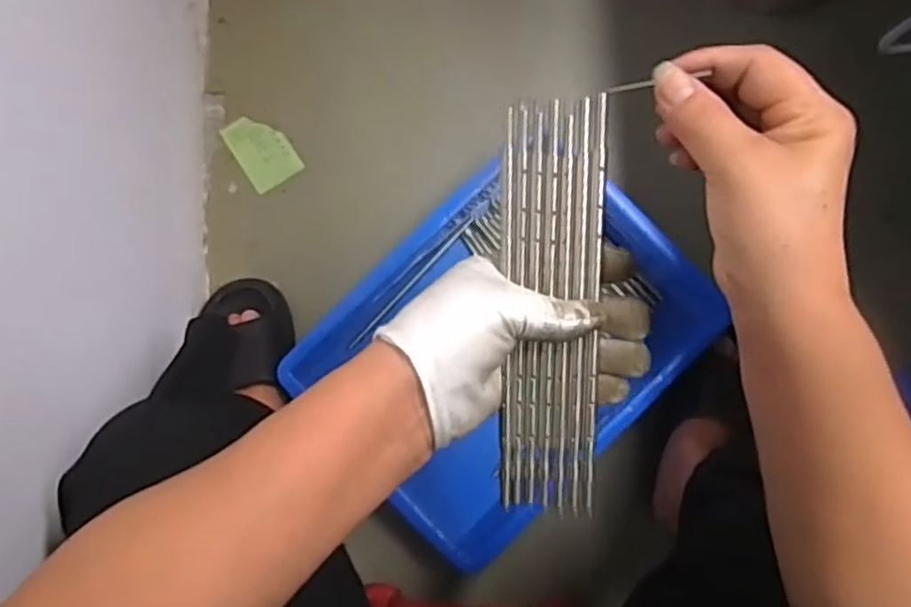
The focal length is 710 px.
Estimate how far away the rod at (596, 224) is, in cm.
37.0
